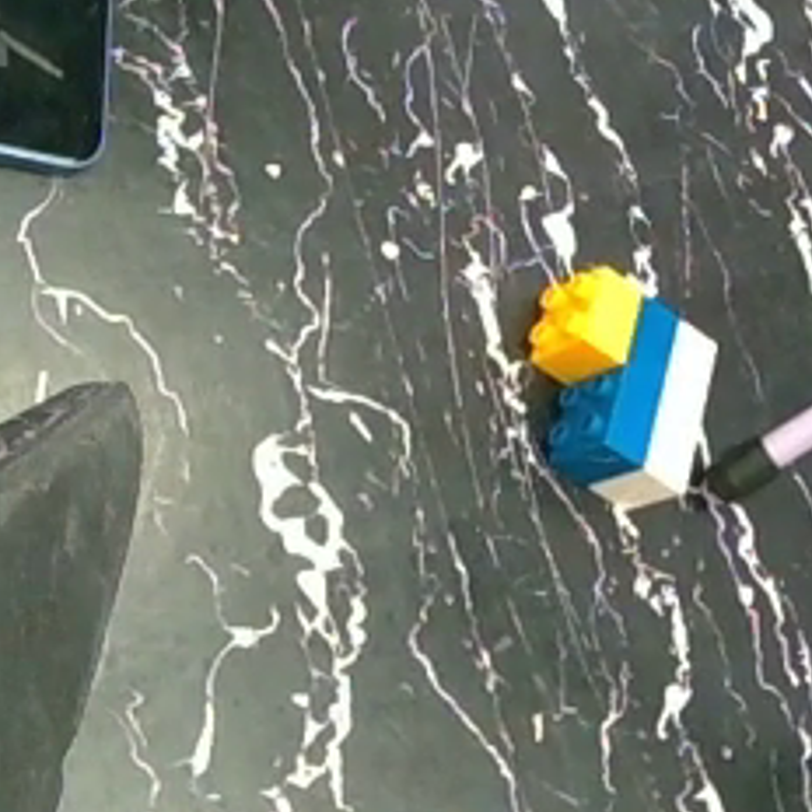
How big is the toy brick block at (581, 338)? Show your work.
Real span ≈ 4.2 cm
Opposite edges: (569, 381), (601, 267)
Apparent span = sqrt((601 - 569)^2 + (381 - 267)^2) = 118 px
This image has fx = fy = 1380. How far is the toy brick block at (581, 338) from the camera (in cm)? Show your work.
Distance from the camera = focal length * real span / apparent span = 1380 * 4.2 / 118 = 49.1 cm
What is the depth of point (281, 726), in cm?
39.2
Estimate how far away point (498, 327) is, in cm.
49.3
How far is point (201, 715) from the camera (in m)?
0.379
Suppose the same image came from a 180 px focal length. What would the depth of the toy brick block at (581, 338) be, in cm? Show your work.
Distance from the camera = focal length * real span / apparent span = 180 * 4.2 / 118 = 6.4 cm
